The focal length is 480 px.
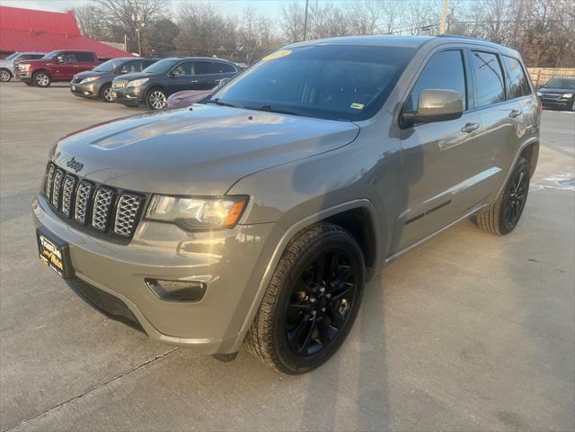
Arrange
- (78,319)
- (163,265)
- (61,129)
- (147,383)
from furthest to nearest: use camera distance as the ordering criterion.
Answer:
(61,129) → (78,319) → (147,383) → (163,265)

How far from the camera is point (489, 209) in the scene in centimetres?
457

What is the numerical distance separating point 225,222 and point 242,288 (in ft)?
1.00

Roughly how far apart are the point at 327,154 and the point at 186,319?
1.05 m

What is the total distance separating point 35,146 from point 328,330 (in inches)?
301

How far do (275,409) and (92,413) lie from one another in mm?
880

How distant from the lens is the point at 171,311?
209cm

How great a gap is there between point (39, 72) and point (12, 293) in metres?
23.8

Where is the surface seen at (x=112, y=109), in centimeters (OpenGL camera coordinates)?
(-555, 338, -1511)

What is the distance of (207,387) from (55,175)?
141cm

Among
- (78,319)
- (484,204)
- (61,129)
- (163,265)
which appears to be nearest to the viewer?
(163,265)

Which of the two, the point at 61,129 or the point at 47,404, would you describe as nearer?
the point at 47,404

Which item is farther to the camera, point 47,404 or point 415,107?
point 415,107

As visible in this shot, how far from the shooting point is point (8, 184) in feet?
19.2

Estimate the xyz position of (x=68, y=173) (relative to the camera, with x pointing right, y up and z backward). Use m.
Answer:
(-1.12, 0.22, -2.45)

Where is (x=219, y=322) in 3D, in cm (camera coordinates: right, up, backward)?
(-30, -47, -212)

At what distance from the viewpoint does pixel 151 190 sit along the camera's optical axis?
2047 millimetres

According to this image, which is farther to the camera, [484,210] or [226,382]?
[484,210]

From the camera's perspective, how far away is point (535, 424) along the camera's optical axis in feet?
7.54

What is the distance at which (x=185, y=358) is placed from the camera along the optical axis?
2.72 metres

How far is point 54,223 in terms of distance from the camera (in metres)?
2.45

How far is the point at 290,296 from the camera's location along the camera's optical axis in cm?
233

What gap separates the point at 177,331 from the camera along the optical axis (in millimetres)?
2139
